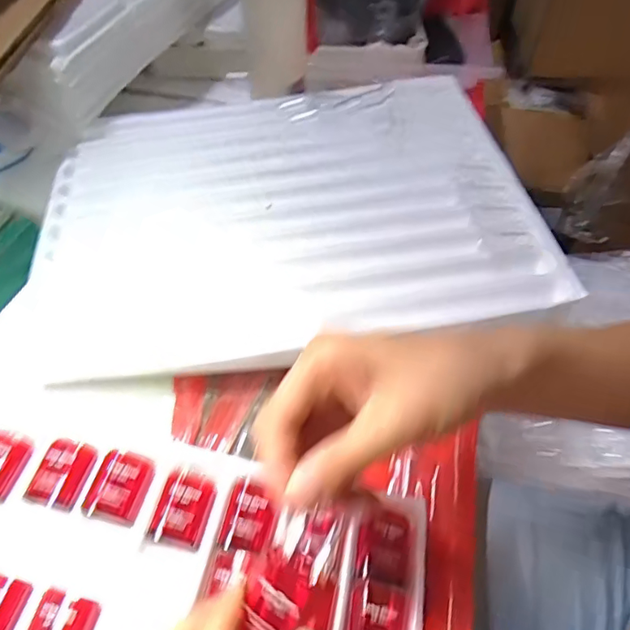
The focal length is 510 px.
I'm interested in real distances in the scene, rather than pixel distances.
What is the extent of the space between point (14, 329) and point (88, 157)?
179mm

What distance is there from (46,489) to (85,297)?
0.498 feet

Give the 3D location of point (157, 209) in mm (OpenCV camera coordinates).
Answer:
(-136, -92, 446)

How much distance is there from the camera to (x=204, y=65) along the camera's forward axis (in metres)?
0.633

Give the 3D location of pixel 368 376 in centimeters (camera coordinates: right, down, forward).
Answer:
(2.3, 2.6, 22.1)

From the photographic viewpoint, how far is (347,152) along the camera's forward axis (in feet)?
1.491

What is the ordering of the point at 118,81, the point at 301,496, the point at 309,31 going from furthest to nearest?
the point at 118,81, the point at 309,31, the point at 301,496

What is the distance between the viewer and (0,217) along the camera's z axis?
0.416 m

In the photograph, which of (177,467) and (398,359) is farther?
(177,467)

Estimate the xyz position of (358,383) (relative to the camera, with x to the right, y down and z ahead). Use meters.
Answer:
(0.019, 0.030, 0.221)

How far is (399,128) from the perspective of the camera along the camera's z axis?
0.470 metres

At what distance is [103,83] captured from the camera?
0.639 m

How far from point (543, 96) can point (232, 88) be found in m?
0.888

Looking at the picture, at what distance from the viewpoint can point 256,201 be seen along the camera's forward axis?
1.431ft

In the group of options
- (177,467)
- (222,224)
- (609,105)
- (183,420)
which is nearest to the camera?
(177,467)

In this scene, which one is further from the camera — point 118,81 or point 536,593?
point 118,81

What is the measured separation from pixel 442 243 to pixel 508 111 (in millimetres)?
897

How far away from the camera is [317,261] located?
40.0 cm

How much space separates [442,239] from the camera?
0.395 meters

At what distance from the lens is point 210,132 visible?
0.493m

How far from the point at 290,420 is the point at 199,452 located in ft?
0.441

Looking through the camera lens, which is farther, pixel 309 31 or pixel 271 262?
pixel 309 31

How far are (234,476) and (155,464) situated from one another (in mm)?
52
